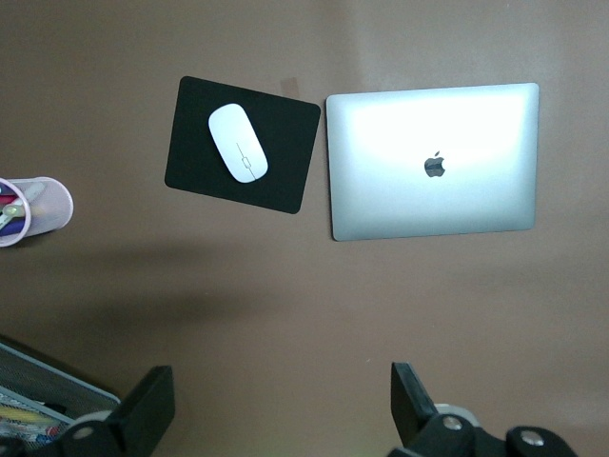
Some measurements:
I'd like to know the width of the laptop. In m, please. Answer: 0.209 m.
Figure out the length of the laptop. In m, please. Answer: 0.302 m.
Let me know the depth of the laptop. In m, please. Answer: 0.536 m.
